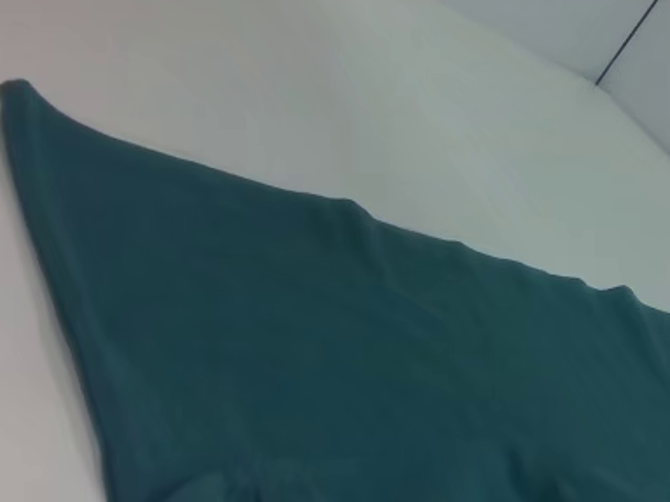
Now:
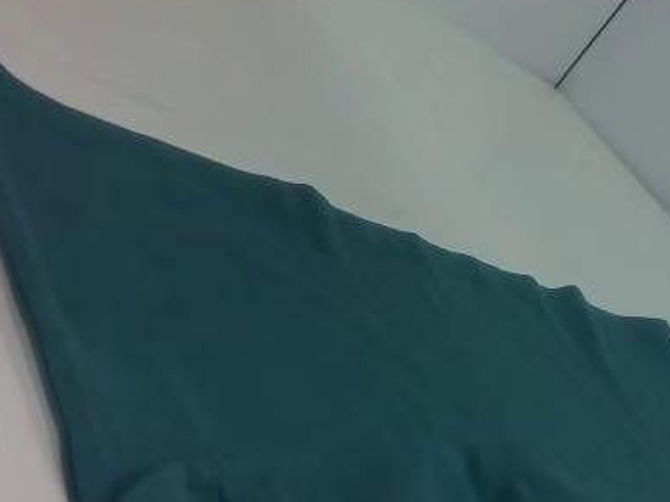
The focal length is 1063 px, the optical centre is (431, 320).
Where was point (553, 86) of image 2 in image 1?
[593, 83]
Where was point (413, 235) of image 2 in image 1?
[457, 243]
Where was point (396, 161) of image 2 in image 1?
[436, 169]
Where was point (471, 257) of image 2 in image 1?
[517, 263]
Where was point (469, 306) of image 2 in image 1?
[518, 313]
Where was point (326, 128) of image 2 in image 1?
[365, 140]
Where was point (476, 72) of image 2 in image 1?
[513, 74]
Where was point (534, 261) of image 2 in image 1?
[581, 262]
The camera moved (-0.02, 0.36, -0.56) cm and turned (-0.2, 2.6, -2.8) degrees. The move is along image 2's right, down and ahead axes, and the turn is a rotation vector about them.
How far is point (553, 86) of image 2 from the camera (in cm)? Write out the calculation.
Match in image 1: (593, 83)
Lens distortion: small
Without the rotation = (593, 83) rotated by (0.2, -2.6, 2.8) degrees = (555, 88)
Shift in x = 555 - 553 = 2 px, too small to triangulate
Depth: about 141.8 cm
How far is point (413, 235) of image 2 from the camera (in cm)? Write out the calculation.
Match in image 1: (457, 243)
Lens distortion: small
Without the rotation = (457, 243) rotated by (0.2, -2.6, 2.8) degrees = (413, 239)
Shift in y = 239 - 235 = 4 px, too small to triangulate
Depth: about 62.2 cm
